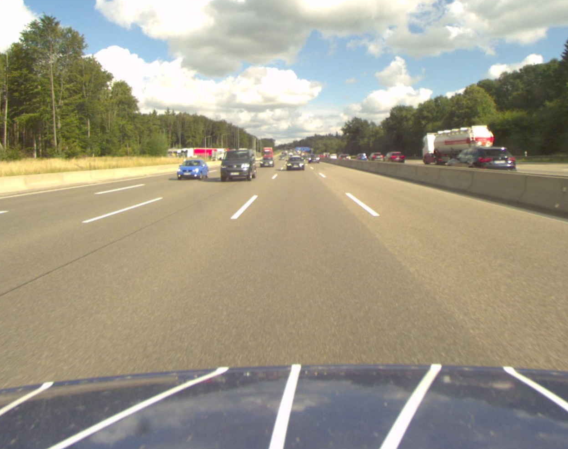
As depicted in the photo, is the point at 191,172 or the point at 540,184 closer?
the point at 540,184

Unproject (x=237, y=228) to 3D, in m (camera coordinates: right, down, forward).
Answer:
(-1.05, 0.03, 9.69)

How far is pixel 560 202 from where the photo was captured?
9725 millimetres

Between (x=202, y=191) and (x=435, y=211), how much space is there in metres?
12.0

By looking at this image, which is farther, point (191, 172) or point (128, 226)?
point (191, 172)

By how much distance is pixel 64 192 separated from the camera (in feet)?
71.9

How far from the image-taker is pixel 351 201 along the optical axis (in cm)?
1379

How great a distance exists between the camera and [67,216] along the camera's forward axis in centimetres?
1287

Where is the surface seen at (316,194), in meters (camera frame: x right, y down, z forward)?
(1.35, -1.26, 16.49)

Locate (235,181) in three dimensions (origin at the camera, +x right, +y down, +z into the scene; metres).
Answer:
(-3.06, -2.86, 26.46)

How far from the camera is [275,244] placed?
7893mm

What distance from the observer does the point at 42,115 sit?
246 feet

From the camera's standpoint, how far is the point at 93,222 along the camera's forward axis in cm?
1153

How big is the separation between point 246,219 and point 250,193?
7.03 metres

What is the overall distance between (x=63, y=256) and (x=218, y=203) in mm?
7599

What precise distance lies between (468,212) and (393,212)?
74.7 inches

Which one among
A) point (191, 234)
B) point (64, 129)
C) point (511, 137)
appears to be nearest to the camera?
point (191, 234)

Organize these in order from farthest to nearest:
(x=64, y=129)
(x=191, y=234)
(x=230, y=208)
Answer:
(x=64, y=129)
(x=230, y=208)
(x=191, y=234)

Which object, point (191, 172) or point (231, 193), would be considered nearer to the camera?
point (231, 193)

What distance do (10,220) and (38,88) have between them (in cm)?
7374

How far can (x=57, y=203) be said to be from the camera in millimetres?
16583

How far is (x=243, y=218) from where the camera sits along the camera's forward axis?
11.2 metres

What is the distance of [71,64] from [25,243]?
81912mm
